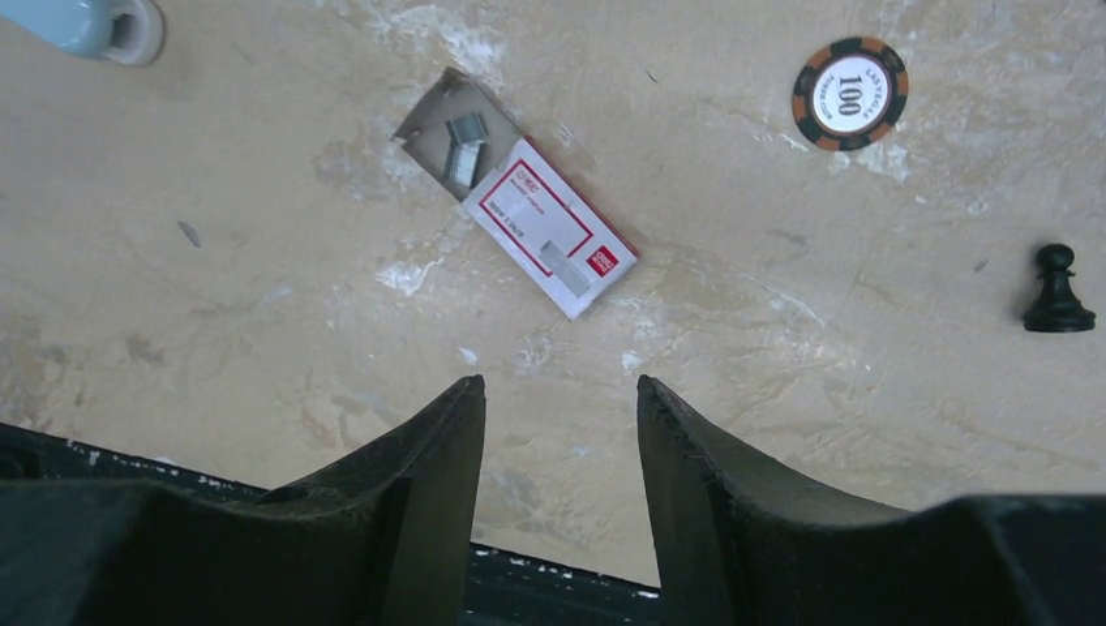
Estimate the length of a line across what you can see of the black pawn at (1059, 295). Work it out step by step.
True size ≈ 3.3 cm
Edge pixels: (1059, 244), (1059, 331)
Size in the image = 331 − 244 = 87 px
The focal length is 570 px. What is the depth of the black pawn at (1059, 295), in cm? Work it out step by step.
Depth = focal length × true size ÷ size in the image = 570 × 3.3 ÷ 87 = 21.6 cm
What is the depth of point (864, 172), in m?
0.218
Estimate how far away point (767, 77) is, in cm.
21.3
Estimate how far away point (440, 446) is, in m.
0.099
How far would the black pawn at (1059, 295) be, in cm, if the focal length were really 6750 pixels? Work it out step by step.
Depth = focal length × true size ÷ size in the image = 6750 × 3.3 ÷ 87 = 256.0 cm
